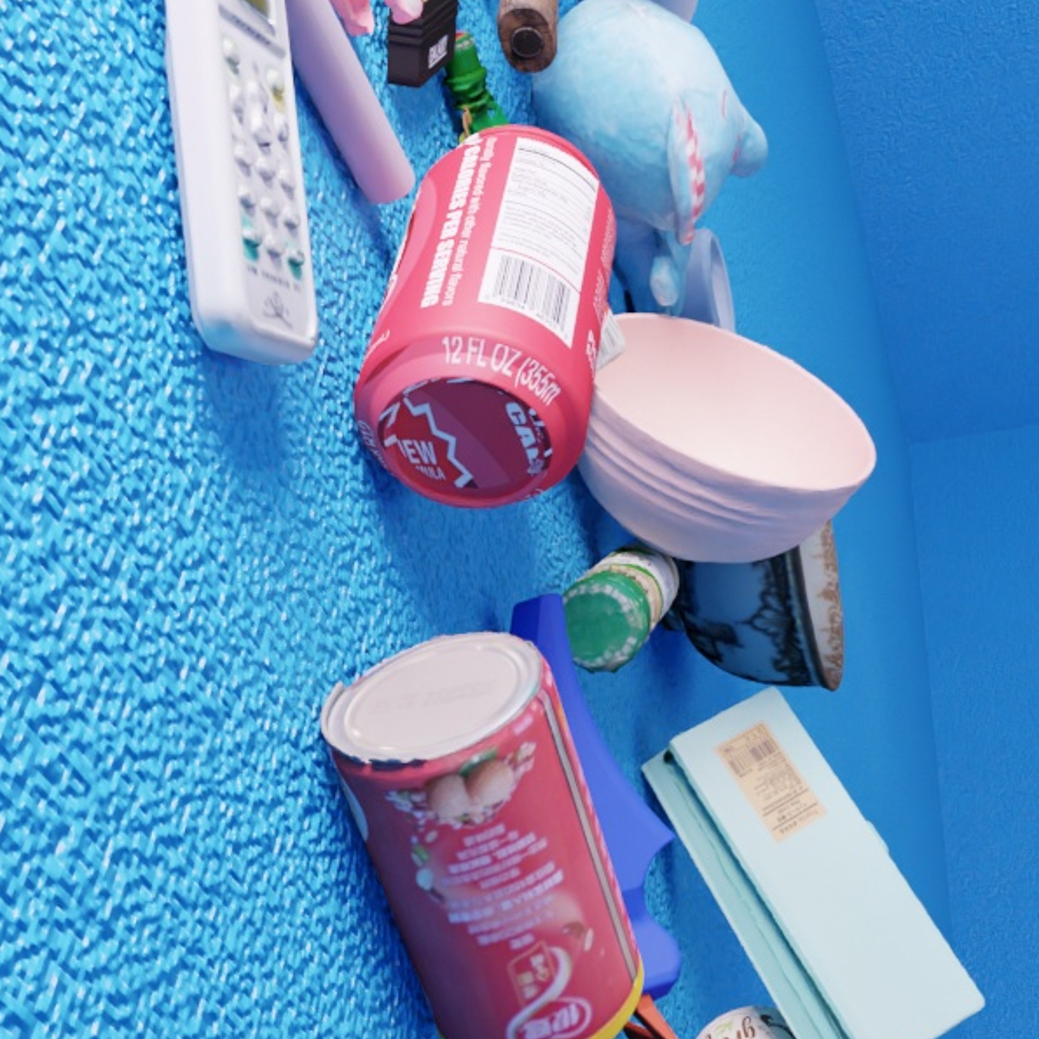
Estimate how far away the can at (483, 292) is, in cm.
55.2
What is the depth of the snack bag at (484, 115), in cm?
68.1
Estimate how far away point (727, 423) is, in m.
0.733
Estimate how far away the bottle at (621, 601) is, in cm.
73.4
